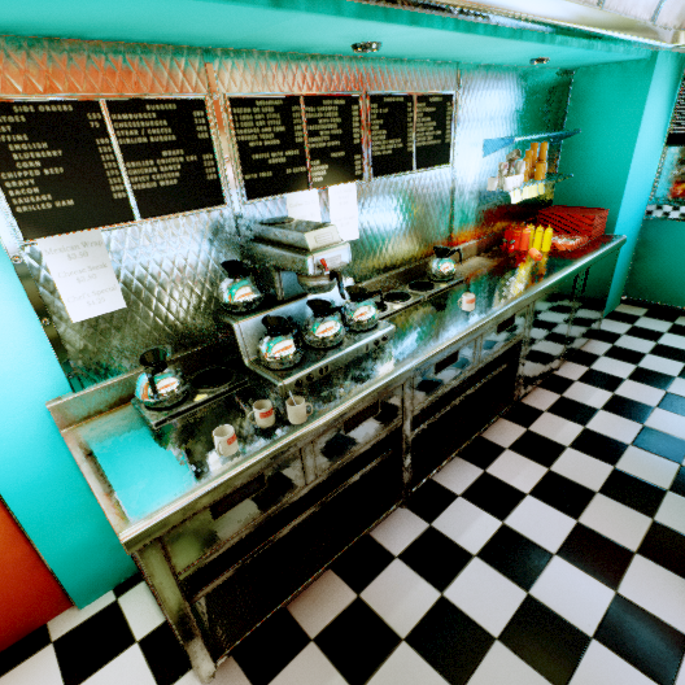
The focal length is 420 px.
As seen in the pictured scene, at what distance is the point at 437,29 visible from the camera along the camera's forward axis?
2.00 metres

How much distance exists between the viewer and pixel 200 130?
2.05 meters

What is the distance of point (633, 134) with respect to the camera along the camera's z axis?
13.4 feet

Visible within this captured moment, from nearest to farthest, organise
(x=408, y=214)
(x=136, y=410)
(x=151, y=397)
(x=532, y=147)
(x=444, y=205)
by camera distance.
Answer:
(x=151, y=397) < (x=136, y=410) < (x=408, y=214) < (x=444, y=205) < (x=532, y=147)

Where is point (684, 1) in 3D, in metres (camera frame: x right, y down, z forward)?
(2.59, -2.56, 3.26)

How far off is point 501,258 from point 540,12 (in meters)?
2.03

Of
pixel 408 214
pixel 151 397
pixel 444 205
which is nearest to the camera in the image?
pixel 151 397

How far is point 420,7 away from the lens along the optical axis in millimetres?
1674

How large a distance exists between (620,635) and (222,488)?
2.11m

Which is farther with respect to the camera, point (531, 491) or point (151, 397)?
point (531, 491)

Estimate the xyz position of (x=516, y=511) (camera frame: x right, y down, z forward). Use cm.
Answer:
(117, 114, 269)

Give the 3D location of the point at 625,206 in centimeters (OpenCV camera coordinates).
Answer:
(303, -144, 448)

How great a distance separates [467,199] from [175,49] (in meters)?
2.57

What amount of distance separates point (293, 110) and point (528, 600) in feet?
9.70

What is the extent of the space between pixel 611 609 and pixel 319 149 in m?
3.01

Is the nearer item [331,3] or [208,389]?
[331,3]

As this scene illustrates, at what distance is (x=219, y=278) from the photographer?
2.32 metres

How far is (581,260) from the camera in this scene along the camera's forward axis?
366 centimetres

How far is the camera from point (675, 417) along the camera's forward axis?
3.42 m

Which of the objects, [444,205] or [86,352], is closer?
[86,352]

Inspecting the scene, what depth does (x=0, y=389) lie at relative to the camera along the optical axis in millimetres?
1808

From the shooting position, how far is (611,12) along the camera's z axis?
2590mm

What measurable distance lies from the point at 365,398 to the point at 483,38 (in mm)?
1982
